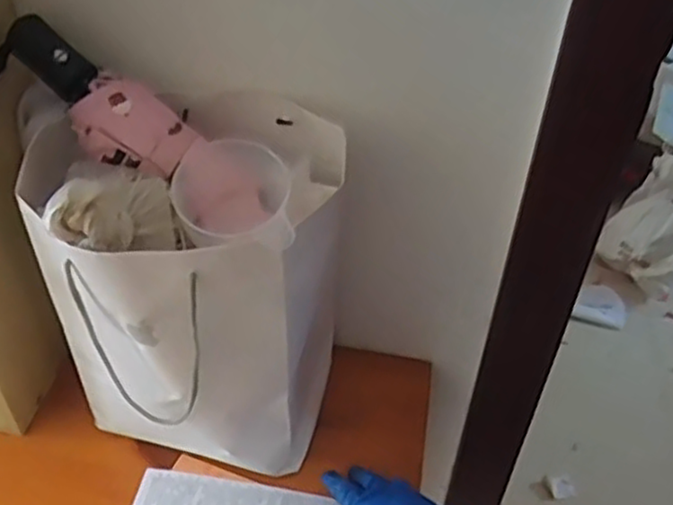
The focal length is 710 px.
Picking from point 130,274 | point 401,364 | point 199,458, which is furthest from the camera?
point 401,364

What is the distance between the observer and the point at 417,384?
0.697 metres

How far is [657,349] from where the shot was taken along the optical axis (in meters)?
1.639

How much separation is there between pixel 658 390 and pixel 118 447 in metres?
1.295

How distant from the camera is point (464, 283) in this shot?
694 mm

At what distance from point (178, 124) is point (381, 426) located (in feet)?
1.105

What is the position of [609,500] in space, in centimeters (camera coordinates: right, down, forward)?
(52.2, 47.4, 138.7)

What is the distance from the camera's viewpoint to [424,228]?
66.6 centimetres

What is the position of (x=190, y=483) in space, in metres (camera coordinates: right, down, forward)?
(-0.125, 0.199, 0.605)

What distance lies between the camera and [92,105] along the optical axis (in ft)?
1.623

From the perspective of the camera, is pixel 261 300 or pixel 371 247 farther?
pixel 371 247

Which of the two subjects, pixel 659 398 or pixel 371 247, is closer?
pixel 371 247

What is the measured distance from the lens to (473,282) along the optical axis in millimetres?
693

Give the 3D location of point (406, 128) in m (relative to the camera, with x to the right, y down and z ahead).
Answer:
(0.058, -0.104, 0.597)

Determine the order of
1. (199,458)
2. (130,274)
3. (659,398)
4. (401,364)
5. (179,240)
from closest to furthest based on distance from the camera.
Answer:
(130,274), (179,240), (199,458), (401,364), (659,398)

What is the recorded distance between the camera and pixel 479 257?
0.679 meters

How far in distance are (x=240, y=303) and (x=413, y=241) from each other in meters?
0.255

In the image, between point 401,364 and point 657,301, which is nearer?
point 401,364

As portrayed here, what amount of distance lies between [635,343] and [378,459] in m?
1.187

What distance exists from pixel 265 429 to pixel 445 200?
257mm

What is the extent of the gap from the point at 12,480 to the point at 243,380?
0.263m

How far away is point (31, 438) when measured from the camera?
64.0 centimetres

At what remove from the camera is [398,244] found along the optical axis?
0.674 m
